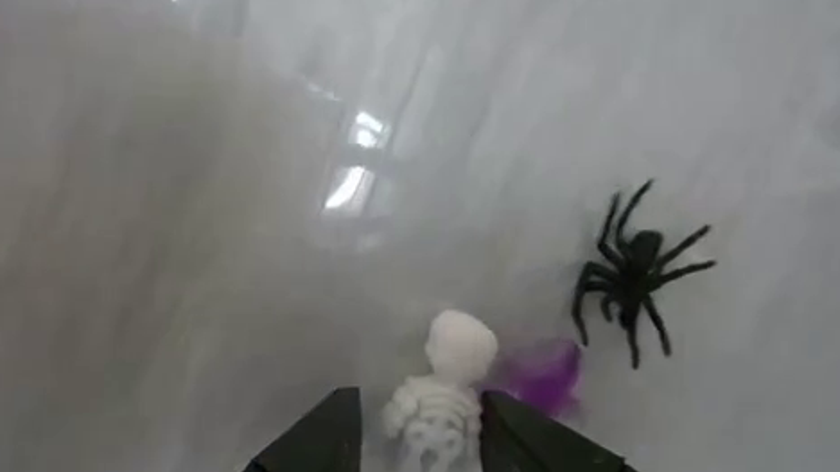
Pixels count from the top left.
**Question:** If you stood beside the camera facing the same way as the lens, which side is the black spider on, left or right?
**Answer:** Right

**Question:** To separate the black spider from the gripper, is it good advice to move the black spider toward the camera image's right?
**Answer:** Yes

